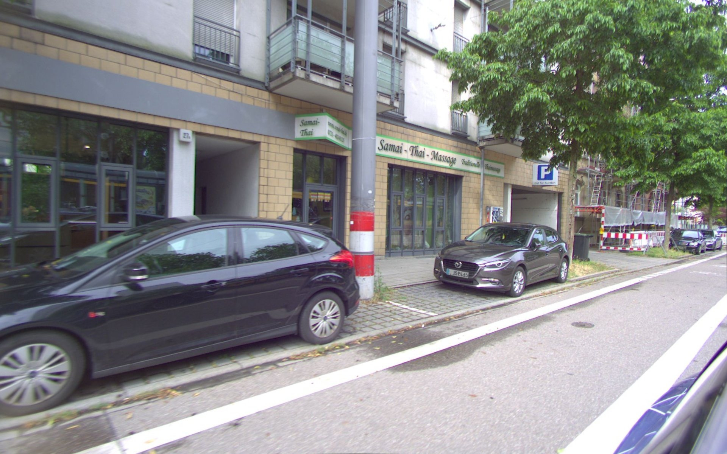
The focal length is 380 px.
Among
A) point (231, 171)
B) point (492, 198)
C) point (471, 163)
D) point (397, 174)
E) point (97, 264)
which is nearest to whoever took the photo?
point (97, 264)

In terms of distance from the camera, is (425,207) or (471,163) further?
(471,163)

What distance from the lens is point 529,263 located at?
26.0ft

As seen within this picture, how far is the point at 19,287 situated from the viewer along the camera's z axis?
282 cm

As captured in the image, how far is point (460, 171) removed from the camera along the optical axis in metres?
14.3

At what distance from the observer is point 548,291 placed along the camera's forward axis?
324 inches

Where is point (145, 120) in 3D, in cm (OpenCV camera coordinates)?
(-422, -193, 742)

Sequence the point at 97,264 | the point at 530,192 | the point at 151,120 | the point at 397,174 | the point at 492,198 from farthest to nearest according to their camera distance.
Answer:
the point at 530,192, the point at 492,198, the point at 397,174, the point at 151,120, the point at 97,264

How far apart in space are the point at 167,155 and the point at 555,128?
11.8 meters

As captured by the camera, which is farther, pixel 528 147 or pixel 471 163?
pixel 471 163

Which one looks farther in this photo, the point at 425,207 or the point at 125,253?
the point at 425,207

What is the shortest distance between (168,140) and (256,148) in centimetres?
200

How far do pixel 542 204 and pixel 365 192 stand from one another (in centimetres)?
1478

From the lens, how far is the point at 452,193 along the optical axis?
49.7ft

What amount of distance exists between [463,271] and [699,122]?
697 inches

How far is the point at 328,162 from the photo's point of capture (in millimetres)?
12364

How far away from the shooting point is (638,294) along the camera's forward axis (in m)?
8.11

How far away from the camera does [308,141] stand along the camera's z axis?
989 cm

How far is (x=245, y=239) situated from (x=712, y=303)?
8.70m

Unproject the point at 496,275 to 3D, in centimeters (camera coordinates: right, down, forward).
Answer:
(267, 99, 728)

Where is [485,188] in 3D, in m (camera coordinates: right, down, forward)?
(5.22, -1.35, 15.48)

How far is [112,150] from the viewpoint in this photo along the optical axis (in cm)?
1294

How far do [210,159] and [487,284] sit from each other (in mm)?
8935
